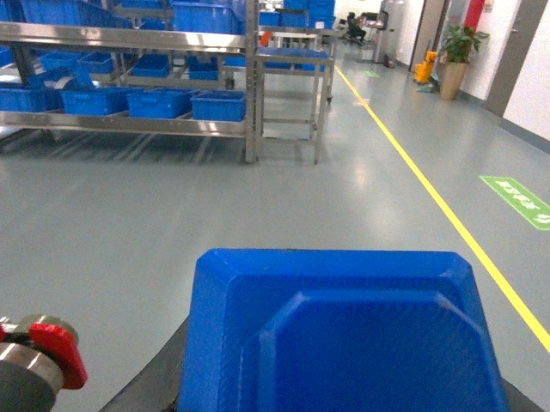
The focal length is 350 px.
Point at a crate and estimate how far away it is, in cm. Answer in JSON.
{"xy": [224, 111], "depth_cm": 240.2}
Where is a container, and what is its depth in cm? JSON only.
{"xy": [35, 103], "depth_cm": 237.3}
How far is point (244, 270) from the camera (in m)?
0.06
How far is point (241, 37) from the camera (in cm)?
211.3
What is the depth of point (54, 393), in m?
0.35
